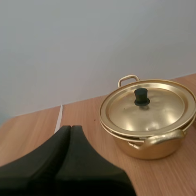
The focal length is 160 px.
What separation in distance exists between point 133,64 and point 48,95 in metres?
0.282

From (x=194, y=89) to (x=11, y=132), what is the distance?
52.8 cm

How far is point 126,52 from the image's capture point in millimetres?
456

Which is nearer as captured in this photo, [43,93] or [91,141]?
[91,141]

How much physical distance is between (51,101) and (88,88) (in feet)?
0.437

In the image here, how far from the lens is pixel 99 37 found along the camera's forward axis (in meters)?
0.430

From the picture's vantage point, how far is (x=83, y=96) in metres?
0.521

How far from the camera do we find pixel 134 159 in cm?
29.0

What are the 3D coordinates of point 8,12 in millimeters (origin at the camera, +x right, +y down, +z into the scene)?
(-225, -215, 385)

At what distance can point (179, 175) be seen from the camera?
0.249 meters

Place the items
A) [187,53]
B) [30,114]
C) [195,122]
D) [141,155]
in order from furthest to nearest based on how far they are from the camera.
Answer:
1. [30,114]
2. [187,53]
3. [195,122]
4. [141,155]

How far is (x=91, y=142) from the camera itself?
351mm

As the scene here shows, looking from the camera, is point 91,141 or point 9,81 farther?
point 9,81

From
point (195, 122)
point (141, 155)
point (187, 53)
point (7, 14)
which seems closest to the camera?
point (141, 155)

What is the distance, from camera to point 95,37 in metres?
0.429

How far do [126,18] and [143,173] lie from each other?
1.181 ft

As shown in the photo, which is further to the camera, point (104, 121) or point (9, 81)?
point (9, 81)

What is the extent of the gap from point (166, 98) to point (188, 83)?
20.9 cm

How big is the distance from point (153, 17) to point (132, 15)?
0.053m

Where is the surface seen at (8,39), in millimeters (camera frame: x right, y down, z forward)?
(-245, -160, 416)

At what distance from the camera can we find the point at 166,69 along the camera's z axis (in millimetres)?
486

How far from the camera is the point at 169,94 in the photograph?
0.312m

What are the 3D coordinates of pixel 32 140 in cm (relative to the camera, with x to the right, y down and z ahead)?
(-17.2, 11.1, 40.8)
